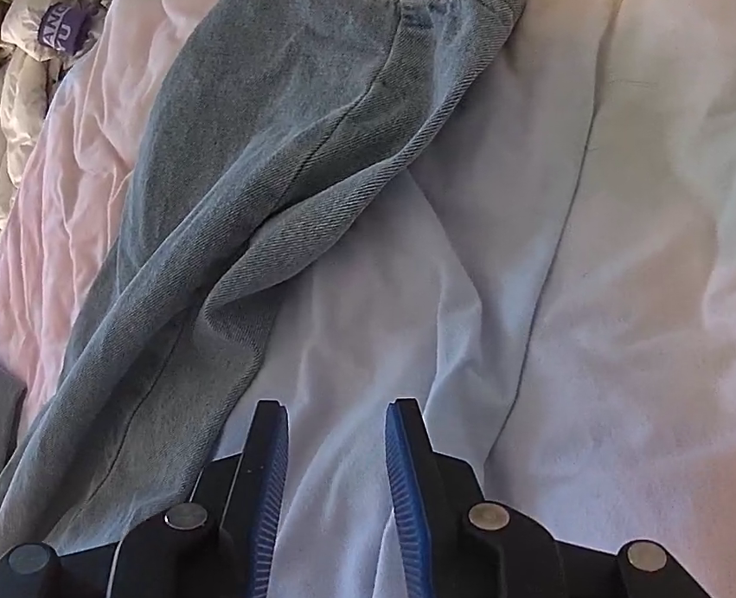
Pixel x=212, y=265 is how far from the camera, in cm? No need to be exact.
roughly 21 cm
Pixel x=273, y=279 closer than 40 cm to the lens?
yes
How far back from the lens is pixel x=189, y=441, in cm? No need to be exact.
roughly 23 cm
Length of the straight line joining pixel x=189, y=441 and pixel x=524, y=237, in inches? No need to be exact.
roughly 7 in
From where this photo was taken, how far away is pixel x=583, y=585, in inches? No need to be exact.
roughly 3 in
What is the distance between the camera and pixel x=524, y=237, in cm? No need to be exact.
roughly 18 cm
